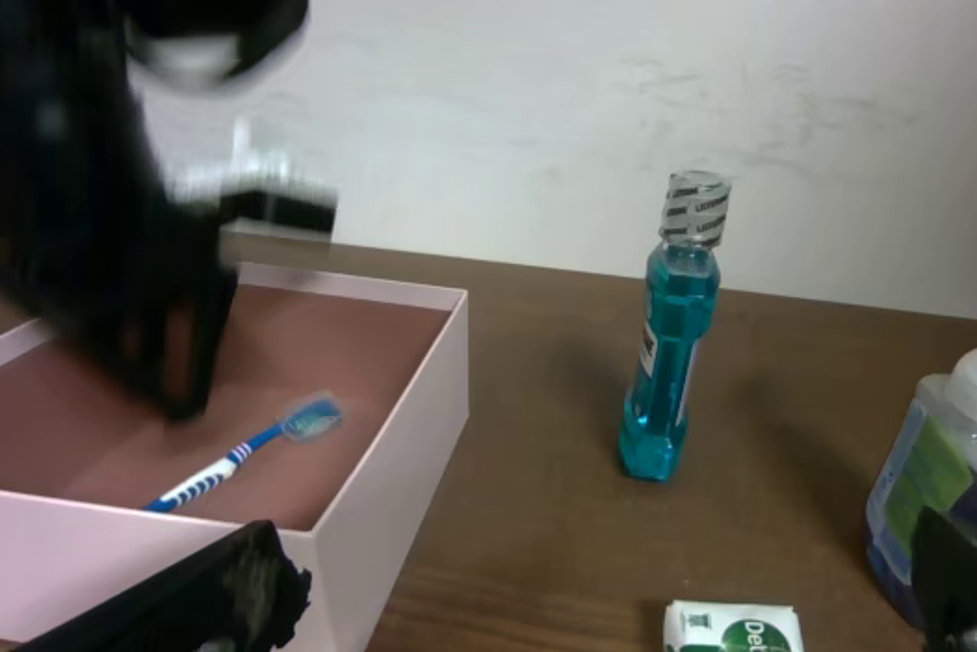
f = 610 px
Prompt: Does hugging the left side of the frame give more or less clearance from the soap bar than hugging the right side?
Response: more

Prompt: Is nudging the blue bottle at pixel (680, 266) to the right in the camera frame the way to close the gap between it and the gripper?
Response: no

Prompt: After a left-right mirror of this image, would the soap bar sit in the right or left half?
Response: left

